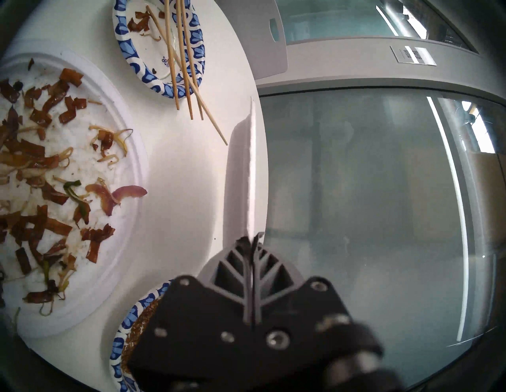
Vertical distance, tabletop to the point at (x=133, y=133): 2.3 centimeters.
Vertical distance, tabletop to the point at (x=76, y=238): 0.0 centimeters.
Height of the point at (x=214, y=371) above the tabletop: 19.9 centimeters.
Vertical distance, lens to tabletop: 22.1 centimeters.
